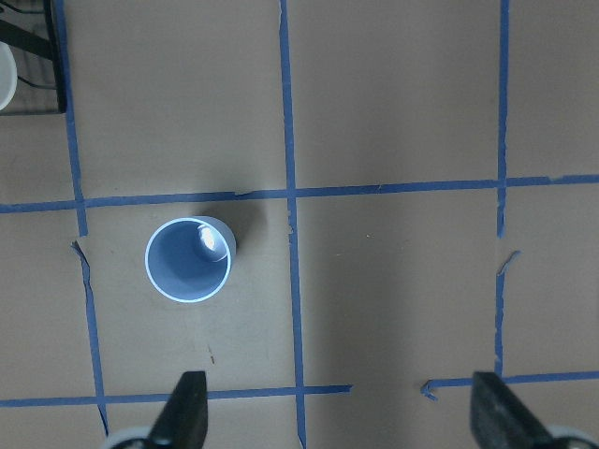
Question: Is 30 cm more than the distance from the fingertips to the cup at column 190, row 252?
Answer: nope

